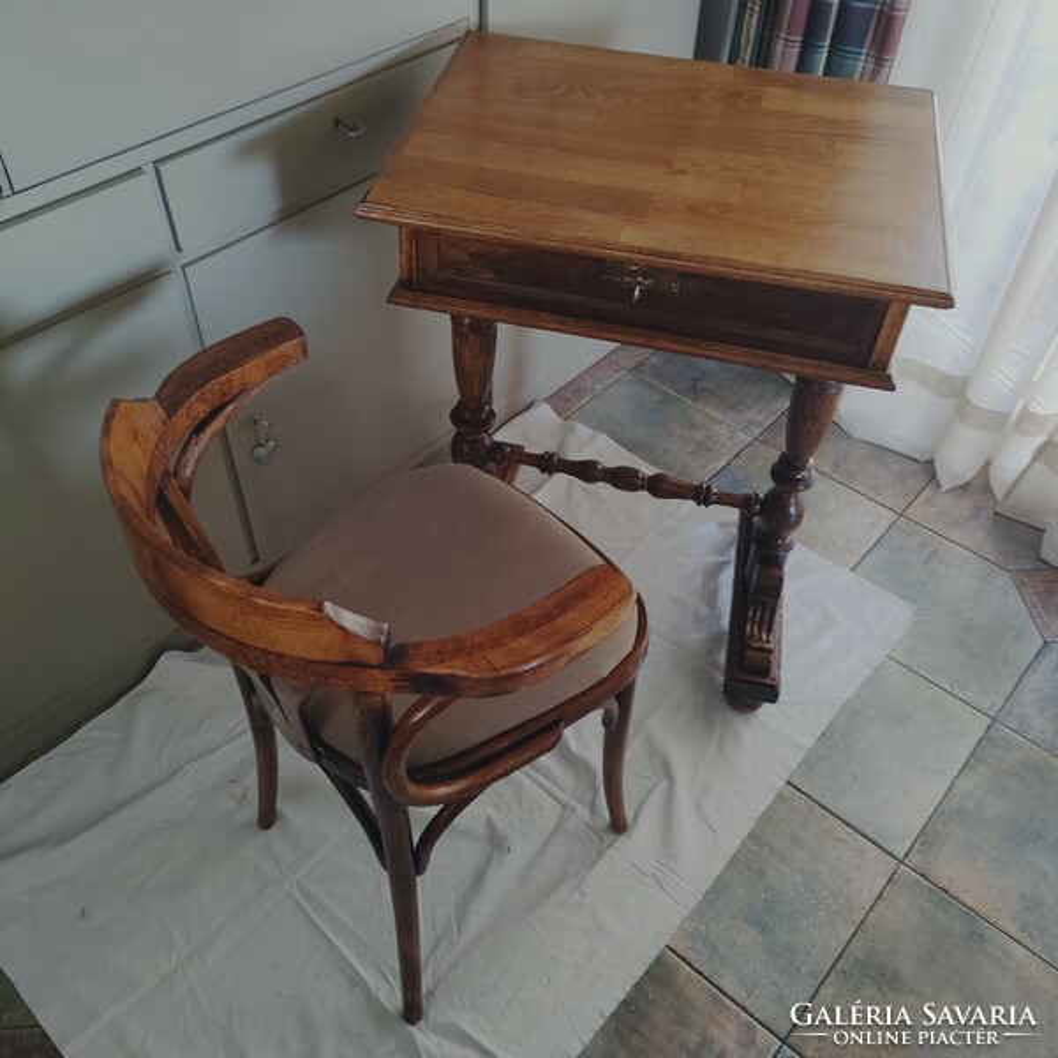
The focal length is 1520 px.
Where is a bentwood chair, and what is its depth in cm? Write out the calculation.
Location: (387, 621)
Opposite edges: (111, 404), (625, 817)
Apparent span = √((625 - 111)² + (817 - 404)²) = 659 px
Physical span ≈ 69.8 cm
Depth = focal length · physical span / apparent span = 1520 · 69.8 / 659 = 161.0 cm
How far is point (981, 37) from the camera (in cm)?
228.3
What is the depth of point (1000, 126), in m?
2.31
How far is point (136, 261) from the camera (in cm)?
182.8
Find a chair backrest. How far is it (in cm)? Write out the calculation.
Location: (291, 621)
Opposite edges: (101, 436), (529, 685)
Apparent span = √((529 - 101)² + (685 - 436)²) = 495 px
Physical span ≈ 45.9 cm
Depth = focal length · physical span / apparent span = 1520 · 45.9 / 495 = 140.9 cm
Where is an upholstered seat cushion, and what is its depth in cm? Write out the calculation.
Location: (441, 593)
Opposite edges: (268, 586), (632, 614)
Apparent span = √((632 - 268)² + (614 - 586)²) = 365 px
Physical span ≈ 41.9 cm
Depth = focal length · physical span / apparent span = 1520 · 41.9 / 365 = 174.5 cm
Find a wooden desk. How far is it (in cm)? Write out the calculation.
Location: (670, 245)
Opposite edges: (422, 113), (887, 362)
Apparent span = √((887 - 422)² + (362 - 113)²) = 527 px
Physical span ≈ 63.0 cm
Depth = focal length · physical span / apparent span = 1520 · 63.0 / 527 = 181.7 cm
